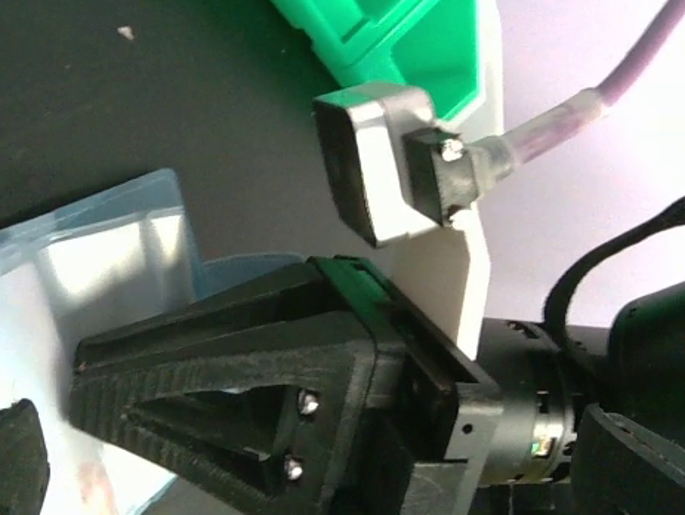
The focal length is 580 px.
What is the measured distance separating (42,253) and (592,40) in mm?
657

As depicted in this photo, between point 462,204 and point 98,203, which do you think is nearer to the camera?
point 462,204

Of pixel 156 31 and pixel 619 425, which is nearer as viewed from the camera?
pixel 619 425

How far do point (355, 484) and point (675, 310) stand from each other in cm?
10.3

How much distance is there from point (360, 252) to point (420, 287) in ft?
0.734

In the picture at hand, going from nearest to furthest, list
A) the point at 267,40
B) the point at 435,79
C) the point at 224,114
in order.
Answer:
1. the point at 224,114
2. the point at 267,40
3. the point at 435,79

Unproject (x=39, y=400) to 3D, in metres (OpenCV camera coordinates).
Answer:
(-0.080, 0.038, 0.148)

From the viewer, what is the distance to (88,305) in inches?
6.63

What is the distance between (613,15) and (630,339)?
0.580 m

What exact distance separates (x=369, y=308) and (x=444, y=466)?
4.9cm

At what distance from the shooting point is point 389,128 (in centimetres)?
14.5

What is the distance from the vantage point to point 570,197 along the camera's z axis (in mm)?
687

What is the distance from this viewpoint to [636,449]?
0.081m

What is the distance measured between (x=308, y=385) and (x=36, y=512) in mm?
73

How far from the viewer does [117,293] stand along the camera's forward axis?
0.592 ft

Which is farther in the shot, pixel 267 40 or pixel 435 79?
pixel 435 79

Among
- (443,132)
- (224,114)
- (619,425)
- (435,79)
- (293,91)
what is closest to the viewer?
(619,425)

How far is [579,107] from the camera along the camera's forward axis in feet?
0.530

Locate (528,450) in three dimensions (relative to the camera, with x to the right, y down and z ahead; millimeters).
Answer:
(56, 59, 181)

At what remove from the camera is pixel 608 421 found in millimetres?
89

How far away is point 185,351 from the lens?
155 millimetres

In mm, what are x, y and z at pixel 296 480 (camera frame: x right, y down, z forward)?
(-13, 61, 160)

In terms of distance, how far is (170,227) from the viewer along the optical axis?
0.688 feet
